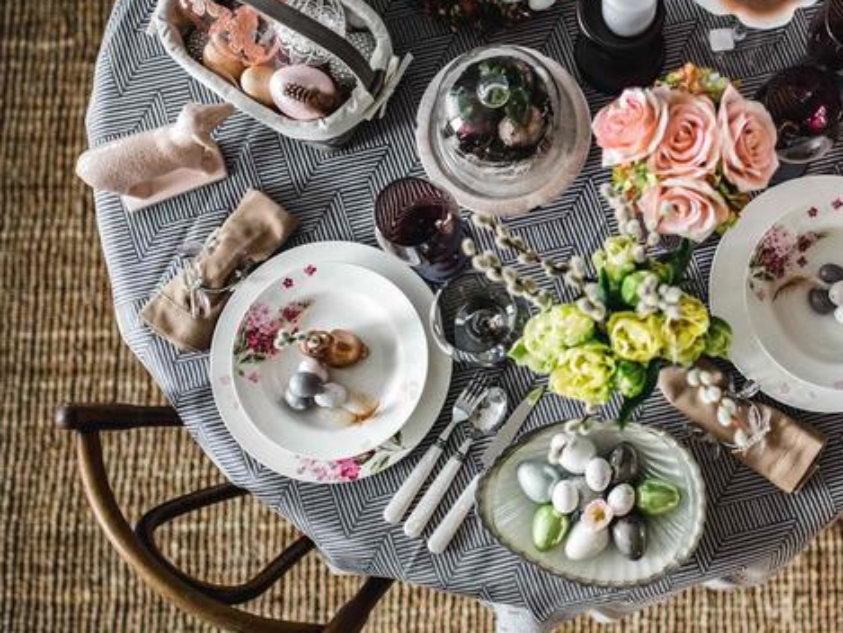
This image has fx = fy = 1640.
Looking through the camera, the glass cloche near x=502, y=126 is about 1721mm away.
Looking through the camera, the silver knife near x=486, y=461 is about 1859mm away.
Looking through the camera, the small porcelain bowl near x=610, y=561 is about 1816mm away.
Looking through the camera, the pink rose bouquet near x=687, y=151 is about 1554mm away.
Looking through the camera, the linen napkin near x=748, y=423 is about 1824mm away.
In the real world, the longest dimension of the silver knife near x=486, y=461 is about 220mm.
